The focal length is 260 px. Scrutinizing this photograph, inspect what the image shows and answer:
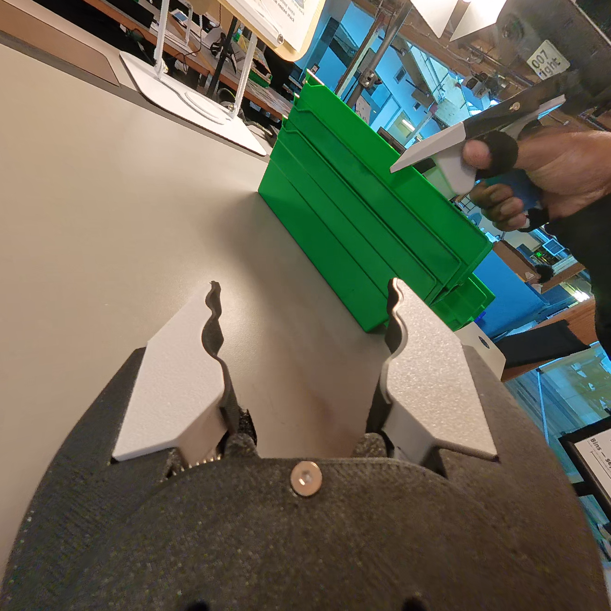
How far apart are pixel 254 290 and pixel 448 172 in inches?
8.27

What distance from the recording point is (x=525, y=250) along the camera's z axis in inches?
185.51

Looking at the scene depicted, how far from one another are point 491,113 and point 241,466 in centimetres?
29.9

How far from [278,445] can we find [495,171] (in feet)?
0.959

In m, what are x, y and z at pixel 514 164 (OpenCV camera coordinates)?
(0.186, -0.126, 0.228)

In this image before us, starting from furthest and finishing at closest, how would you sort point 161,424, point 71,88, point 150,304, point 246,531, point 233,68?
point 233,68, point 71,88, point 150,304, point 161,424, point 246,531

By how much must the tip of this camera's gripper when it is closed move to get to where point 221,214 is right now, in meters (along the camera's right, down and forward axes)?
(-0.095, -0.086, 0.135)

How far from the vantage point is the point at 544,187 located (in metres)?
0.244

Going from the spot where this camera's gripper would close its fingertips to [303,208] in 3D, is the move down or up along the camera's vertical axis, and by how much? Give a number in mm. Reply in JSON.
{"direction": "up", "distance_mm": 109}

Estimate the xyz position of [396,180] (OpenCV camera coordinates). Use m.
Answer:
(0.090, -0.124, 0.253)

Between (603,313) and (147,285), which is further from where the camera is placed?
(603,313)

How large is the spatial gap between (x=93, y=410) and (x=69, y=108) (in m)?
0.329

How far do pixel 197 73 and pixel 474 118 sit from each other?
179.3 centimetres

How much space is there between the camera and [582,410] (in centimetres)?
409.8

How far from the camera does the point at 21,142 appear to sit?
18.9 centimetres

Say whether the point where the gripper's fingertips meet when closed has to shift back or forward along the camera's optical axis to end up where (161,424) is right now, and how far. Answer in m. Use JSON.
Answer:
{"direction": "back", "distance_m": 0.089}

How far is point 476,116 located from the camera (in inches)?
8.46

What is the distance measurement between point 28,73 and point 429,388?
1.386 ft

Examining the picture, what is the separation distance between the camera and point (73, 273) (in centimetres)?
15.2

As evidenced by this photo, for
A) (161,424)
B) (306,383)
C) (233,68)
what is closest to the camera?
(161,424)

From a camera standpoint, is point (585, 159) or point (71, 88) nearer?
point (585, 159)

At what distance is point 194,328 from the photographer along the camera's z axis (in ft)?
0.311

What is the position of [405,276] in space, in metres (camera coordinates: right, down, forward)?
(0.103, -0.031, 0.266)

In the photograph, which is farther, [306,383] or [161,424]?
[306,383]

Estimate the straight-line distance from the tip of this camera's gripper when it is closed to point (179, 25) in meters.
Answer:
2.102

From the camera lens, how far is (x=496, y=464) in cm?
5.6

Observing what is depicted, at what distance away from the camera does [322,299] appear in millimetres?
301
